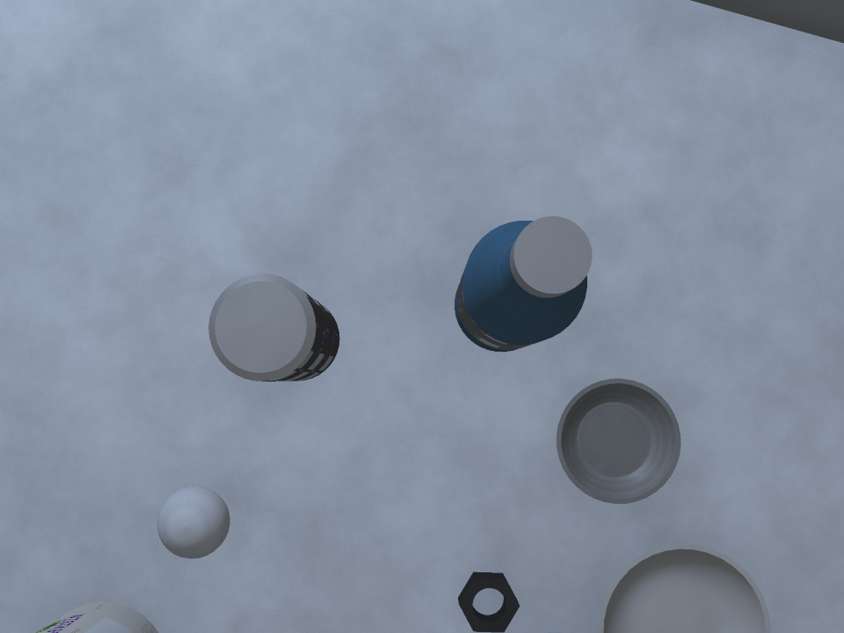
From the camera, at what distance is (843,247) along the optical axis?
577 millimetres

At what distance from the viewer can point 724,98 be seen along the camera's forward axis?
0.58m

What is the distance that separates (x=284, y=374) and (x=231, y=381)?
5.57 inches

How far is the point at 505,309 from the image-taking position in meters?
0.41

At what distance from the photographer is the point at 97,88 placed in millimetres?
585

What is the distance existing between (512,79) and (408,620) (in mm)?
351

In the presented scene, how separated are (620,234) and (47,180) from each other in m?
0.37

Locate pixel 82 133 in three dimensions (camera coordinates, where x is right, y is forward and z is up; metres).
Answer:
(-0.220, 0.583, 0.119)

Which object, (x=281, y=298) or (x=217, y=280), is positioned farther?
(x=217, y=280)

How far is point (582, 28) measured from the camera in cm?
58.7

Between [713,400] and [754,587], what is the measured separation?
0.376 ft

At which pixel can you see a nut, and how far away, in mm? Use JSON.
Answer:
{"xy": [495, 619], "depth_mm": 548}

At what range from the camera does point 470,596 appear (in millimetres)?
545

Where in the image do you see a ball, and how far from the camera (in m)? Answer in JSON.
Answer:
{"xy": [193, 522], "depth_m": 0.524}

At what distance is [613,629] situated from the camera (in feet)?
1.80

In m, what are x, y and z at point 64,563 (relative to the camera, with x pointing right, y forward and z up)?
(-0.224, 0.564, -0.155)

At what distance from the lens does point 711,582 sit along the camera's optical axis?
21.90 inches

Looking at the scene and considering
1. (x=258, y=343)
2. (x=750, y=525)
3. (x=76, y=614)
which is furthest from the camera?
(x=750, y=525)

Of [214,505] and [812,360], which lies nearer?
[214,505]
